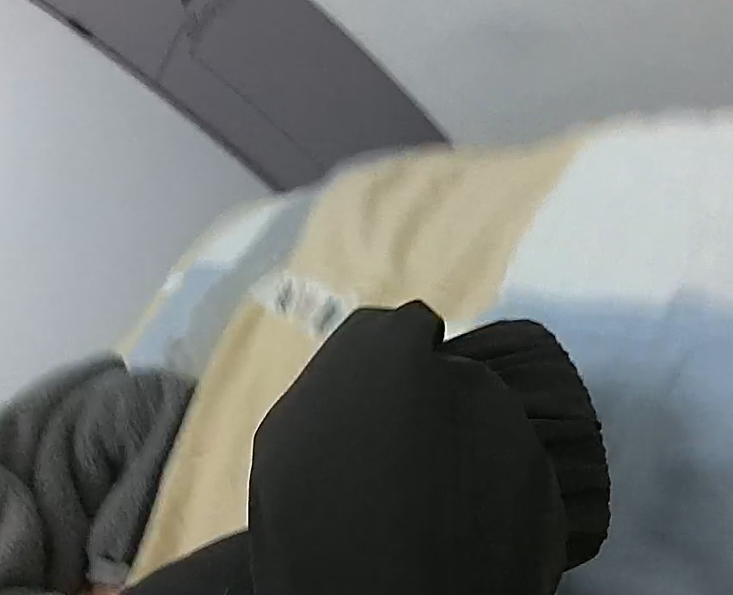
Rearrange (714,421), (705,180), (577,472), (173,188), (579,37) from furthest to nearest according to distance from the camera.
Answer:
(173,188) > (579,37) > (705,180) > (714,421) > (577,472)

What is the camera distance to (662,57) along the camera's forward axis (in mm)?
591

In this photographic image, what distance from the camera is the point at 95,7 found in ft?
4.208

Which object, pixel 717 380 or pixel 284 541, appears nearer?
pixel 284 541

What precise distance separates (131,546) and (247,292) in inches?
9.23

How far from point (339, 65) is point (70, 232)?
40.78 inches

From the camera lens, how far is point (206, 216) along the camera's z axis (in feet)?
5.743

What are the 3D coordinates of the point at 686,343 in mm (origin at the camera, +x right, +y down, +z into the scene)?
(110, 11, 157)

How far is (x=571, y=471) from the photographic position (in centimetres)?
10.7

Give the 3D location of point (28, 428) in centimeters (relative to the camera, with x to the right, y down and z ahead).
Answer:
(-27.1, 9.5, 35.3)

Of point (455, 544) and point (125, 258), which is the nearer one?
point (455, 544)

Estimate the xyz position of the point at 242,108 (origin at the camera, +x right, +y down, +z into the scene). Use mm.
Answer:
(-343, -563, 1450)

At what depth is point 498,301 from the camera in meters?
0.242

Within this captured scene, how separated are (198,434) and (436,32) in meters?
0.767

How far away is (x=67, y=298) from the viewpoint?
1516 millimetres

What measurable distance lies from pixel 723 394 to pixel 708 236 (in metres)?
0.074

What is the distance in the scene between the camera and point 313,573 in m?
0.071

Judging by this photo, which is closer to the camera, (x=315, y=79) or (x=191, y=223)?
(x=315, y=79)

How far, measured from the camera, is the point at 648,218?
210 mm

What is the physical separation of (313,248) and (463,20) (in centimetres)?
59.6

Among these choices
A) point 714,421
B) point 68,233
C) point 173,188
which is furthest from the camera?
point 173,188

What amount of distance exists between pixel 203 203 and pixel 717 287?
1.748 metres

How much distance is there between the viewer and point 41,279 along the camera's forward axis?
1.469 meters
